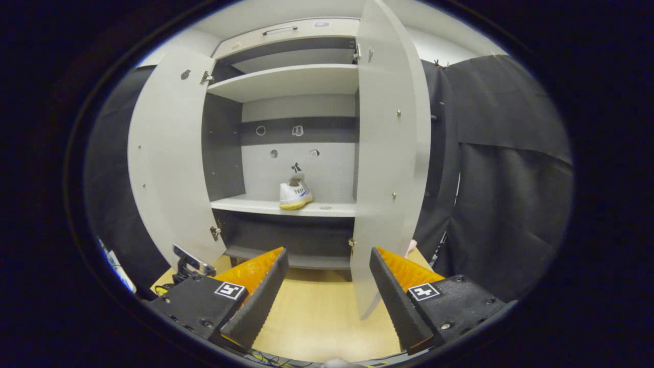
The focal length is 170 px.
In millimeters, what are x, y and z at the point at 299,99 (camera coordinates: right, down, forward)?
(-119, -411, 575)

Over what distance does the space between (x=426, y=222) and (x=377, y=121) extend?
1.056 m

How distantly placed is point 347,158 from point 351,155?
0.97 inches

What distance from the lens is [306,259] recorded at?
0.487m

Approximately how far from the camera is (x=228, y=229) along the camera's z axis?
52.6 centimetres

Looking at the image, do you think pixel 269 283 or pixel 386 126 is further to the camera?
pixel 386 126

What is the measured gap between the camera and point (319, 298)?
1.391ft

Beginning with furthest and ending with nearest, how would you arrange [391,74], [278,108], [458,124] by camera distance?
[458,124] → [278,108] → [391,74]

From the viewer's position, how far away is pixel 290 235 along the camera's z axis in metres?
0.627

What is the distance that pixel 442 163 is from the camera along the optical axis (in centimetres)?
84.4

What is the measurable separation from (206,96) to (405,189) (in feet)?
2.034

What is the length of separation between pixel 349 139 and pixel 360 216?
384 mm

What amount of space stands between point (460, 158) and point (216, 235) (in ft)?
4.490

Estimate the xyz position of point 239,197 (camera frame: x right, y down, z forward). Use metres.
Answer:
(-0.350, 0.043, 0.582)

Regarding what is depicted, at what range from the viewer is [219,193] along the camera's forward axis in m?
0.503

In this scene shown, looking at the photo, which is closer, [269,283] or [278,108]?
[269,283]

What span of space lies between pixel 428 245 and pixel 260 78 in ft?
4.884

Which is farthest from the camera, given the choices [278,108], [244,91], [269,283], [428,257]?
[428,257]

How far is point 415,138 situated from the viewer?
122mm

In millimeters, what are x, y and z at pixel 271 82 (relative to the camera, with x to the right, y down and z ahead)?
(-184, -389, 399)

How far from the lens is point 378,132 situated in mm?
228

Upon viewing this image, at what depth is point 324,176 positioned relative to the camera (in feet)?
2.177

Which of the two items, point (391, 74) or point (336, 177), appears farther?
point (336, 177)
